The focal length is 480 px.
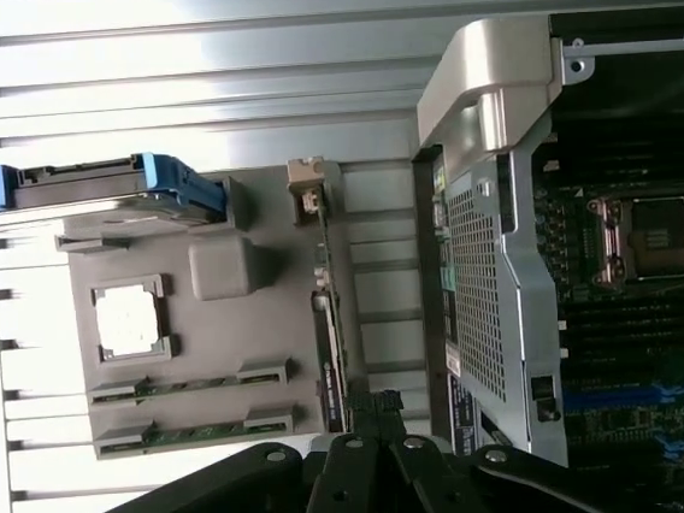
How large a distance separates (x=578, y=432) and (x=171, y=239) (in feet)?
1.124

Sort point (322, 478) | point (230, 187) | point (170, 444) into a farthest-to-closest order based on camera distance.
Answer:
point (170, 444) → point (230, 187) → point (322, 478)

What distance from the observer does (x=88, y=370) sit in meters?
0.364

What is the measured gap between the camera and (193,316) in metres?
0.362

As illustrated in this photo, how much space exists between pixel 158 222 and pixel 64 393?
19.0cm

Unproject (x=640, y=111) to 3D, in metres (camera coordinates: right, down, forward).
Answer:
(0.220, -0.107, 0.345)

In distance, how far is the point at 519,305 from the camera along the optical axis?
204 mm

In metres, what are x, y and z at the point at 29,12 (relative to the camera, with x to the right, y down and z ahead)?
(-0.248, -0.193, 0.374)

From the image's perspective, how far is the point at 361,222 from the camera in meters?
0.374

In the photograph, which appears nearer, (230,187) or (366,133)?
(230,187)

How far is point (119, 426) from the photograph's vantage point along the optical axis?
1.188 feet

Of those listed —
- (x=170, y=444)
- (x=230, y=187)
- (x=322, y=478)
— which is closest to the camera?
(x=322, y=478)

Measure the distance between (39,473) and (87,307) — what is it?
139 mm

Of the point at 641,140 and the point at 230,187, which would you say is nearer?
the point at 230,187

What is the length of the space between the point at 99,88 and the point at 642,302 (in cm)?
45.2

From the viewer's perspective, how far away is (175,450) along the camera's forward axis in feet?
1.179

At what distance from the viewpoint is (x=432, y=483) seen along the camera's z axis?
0.087 m

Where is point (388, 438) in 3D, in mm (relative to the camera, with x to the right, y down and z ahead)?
(11, 44, 113)

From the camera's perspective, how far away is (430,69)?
373 mm

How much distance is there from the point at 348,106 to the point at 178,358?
0.235 m

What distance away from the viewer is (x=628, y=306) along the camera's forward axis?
1.159 feet

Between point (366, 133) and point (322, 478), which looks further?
point (366, 133)

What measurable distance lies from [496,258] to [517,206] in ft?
0.085
